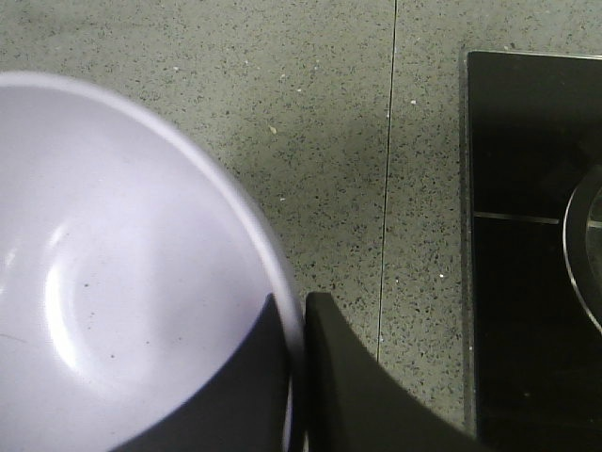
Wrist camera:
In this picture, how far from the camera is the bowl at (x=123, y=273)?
0.155 m
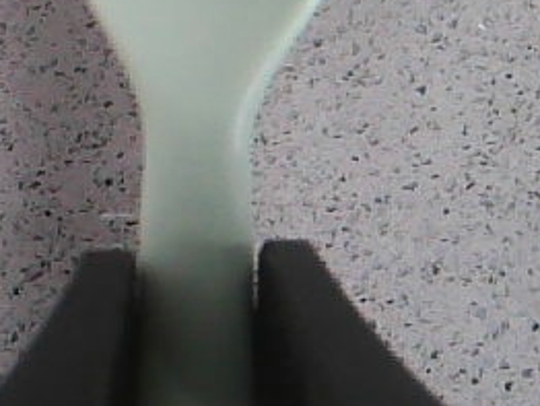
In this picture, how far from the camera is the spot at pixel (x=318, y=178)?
0.285 m
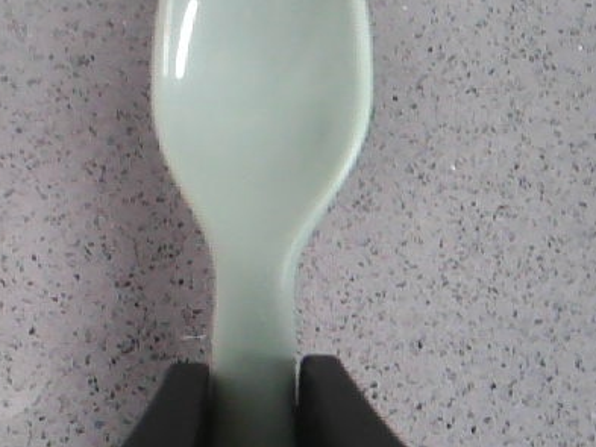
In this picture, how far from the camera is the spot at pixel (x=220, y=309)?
0.114 m
